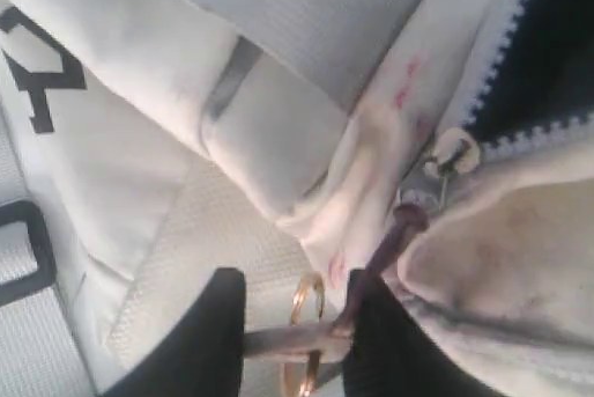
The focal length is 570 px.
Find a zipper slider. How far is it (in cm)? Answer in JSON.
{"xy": [454, 155], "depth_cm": 12.7}
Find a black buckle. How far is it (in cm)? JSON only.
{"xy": [20, 212], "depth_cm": 18.9}
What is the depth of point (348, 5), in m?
0.140
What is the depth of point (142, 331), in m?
0.175
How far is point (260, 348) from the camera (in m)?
0.110
